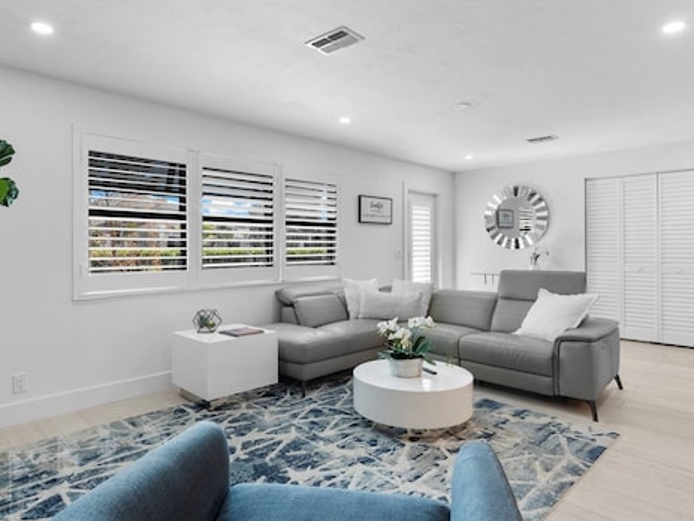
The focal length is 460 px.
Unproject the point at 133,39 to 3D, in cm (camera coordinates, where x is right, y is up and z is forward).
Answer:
(-126, 130, 267)

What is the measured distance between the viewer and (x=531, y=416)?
128 inches

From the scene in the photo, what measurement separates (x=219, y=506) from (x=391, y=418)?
5.35ft

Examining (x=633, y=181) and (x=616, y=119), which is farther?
(x=633, y=181)

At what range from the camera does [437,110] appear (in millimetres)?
4085

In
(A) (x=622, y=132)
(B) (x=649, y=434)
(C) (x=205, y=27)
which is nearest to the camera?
(C) (x=205, y=27)

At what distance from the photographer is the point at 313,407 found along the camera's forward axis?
3.37 metres

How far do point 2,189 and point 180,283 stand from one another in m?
1.56

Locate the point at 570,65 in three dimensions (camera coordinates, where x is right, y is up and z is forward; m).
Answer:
(1.49, 1.31, 3.13)

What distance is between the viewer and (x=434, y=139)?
5.18m

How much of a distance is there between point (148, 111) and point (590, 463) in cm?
395

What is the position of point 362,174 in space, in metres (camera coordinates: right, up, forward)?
(0.19, 1.07, 5.72)

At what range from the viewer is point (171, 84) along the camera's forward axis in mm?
3376

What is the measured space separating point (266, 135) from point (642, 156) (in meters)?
4.50

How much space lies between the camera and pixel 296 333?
3940 mm

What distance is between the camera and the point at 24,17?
7.89 ft

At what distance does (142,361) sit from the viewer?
370 centimetres

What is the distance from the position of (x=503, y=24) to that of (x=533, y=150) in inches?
139

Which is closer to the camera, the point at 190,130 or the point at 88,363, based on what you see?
the point at 88,363

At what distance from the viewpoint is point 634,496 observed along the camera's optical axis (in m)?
2.26

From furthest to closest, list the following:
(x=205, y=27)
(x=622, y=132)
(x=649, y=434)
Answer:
(x=622, y=132), (x=649, y=434), (x=205, y=27)

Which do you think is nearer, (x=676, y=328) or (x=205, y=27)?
(x=205, y=27)

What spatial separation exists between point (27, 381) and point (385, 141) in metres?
4.02
